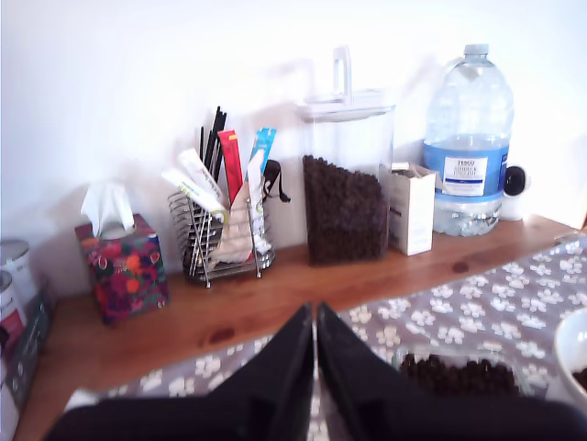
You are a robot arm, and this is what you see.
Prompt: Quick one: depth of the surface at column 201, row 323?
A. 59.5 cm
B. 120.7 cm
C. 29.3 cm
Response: A

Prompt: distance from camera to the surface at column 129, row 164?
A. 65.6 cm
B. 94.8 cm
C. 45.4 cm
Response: A

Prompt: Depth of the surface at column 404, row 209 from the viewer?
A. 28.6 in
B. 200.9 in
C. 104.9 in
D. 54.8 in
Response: A

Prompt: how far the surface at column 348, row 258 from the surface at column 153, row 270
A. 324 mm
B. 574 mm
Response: A

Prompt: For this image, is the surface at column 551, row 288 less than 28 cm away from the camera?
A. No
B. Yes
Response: A

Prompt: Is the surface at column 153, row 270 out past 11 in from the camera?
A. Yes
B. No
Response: A

